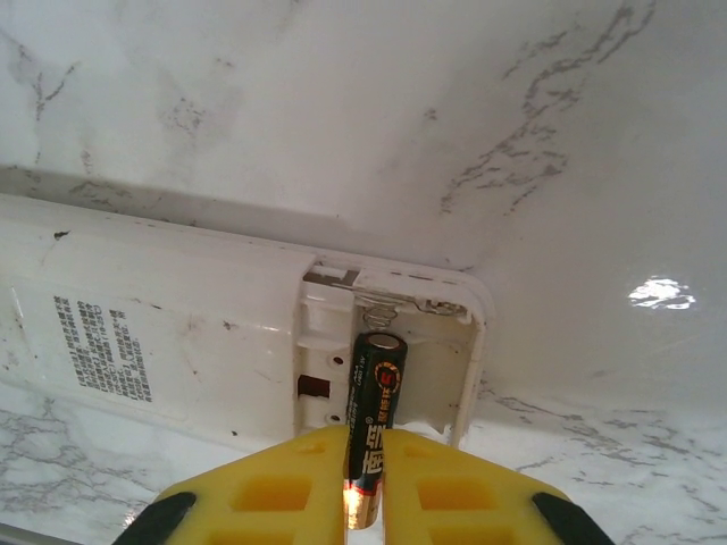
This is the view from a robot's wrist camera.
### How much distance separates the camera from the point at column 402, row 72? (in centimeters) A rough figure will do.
8 centimeters

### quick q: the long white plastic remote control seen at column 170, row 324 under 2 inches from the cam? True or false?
false

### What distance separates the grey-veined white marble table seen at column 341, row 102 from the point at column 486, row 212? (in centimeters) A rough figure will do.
3 centimeters

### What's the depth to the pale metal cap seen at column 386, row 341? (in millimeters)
83 millimeters

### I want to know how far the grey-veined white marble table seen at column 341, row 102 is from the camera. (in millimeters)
81 millimeters

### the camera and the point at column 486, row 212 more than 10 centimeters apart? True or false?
false

